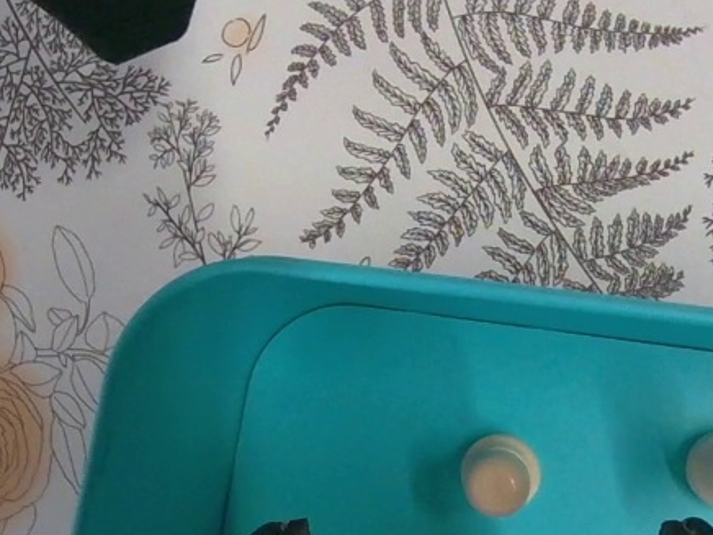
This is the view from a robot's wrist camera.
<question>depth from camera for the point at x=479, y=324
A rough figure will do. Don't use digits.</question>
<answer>Fifteen centimetres</answer>
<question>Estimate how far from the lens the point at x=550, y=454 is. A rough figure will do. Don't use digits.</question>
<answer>Fourteen centimetres</answer>
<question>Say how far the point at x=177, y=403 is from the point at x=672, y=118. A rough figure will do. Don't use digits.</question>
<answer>Twelve centimetres</answer>
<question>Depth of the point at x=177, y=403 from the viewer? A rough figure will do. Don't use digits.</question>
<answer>Thirteen centimetres</answer>
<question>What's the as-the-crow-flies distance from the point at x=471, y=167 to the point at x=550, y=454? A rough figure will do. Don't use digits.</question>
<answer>Seven centimetres</answer>
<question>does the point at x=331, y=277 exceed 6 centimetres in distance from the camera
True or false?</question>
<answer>True</answer>
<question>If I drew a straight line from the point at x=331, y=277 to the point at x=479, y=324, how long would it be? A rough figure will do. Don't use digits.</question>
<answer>Six centimetres</answer>
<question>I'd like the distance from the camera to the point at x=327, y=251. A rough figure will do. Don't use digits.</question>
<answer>Seventeen centimetres</answer>
